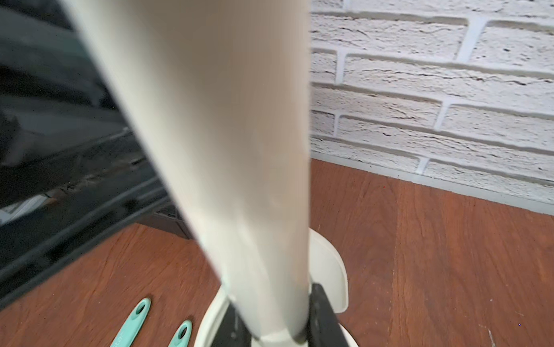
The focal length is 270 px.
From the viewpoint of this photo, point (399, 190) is 39.5 cm away.
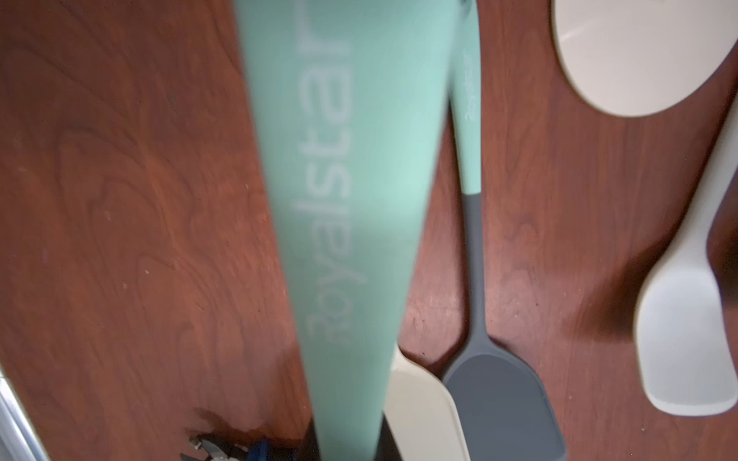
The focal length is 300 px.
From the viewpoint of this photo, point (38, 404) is 19.0 cm away.
